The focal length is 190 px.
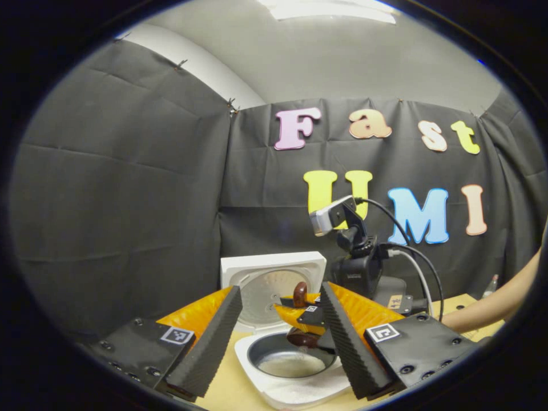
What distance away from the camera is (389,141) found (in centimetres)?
81.7

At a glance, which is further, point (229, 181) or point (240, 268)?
point (229, 181)

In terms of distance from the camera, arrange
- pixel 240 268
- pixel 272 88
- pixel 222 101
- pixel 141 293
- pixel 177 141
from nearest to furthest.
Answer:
pixel 240 268 → pixel 141 293 → pixel 177 141 → pixel 222 101 → pixel 272 88

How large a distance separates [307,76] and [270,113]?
1391 millimetres

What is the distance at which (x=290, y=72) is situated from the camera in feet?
5.630

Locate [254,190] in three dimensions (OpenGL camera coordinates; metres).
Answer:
(-0.109, 0.097, -1.024)

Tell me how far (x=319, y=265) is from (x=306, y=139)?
873 millimetres

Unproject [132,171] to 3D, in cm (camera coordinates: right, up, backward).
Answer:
(-57.9, 15.9, -56.5)

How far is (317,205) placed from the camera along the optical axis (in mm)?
907

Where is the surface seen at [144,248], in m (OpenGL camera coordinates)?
(-0.537, -0.196, -0.593)

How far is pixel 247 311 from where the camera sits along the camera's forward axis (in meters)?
0.349

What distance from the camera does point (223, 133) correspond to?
1121mm

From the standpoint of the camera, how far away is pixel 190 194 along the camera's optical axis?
858 millimetres

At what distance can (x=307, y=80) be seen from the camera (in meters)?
1.844

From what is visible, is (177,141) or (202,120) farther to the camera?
(202,120)

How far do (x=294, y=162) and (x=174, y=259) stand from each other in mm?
854

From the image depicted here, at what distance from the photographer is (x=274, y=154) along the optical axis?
1053 millimetres

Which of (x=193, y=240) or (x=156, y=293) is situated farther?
(x=193, y=240)

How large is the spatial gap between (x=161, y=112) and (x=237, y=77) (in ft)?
5.729

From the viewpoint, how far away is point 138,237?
1.900 ft

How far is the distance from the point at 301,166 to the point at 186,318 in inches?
38.69

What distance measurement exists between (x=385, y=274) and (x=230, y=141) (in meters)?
1.304

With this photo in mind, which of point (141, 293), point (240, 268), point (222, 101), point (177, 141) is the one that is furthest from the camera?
point (222, 101)
